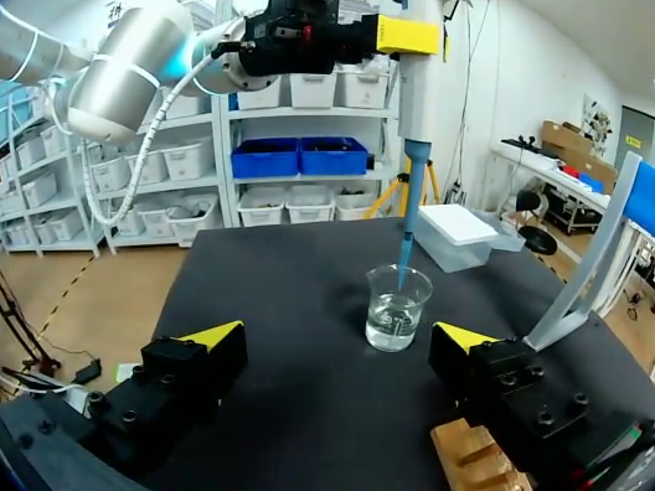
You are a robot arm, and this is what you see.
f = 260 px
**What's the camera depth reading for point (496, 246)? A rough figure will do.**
roughly 404 mm

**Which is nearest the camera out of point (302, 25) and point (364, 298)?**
point (302, 25)

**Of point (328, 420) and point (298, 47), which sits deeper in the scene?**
point (328, 420)

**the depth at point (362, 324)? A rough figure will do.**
roughly 315 mm

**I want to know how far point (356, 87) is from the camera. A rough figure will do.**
roughly 1320 mm

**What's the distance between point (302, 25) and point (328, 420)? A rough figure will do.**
roughly 338 mm

